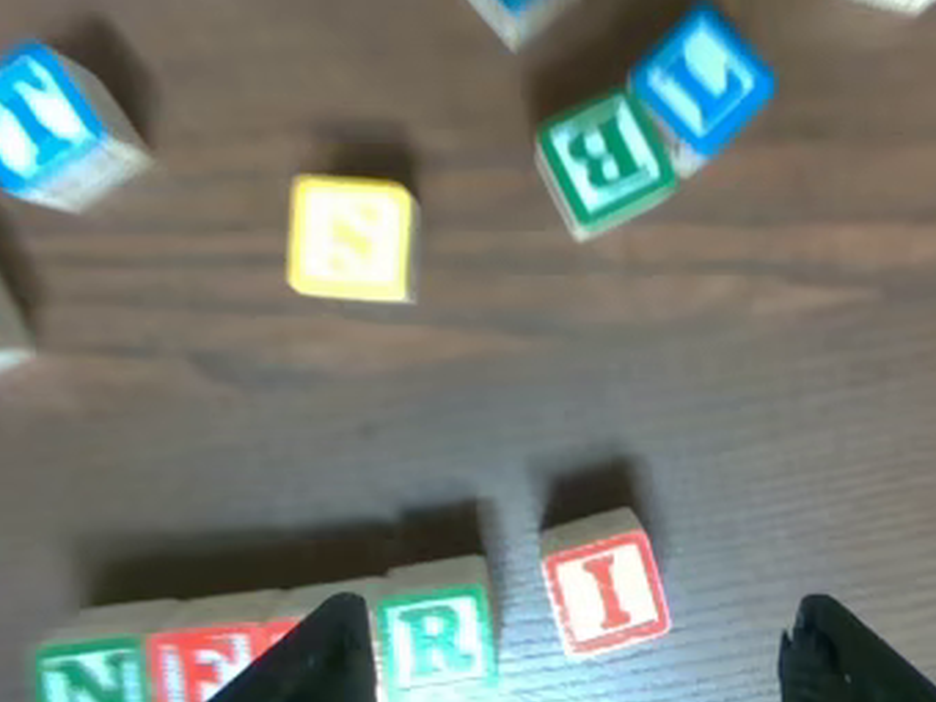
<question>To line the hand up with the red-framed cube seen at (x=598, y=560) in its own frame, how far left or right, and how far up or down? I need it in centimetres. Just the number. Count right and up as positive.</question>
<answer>0.8, -9.1</answer>
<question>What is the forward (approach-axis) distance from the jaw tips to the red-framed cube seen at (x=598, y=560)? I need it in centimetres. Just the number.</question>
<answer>12.0</answer>
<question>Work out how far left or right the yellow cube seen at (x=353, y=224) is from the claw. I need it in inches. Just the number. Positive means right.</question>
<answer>-2.3</answer>
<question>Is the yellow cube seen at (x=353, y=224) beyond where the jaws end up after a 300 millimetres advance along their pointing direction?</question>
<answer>no</answer>
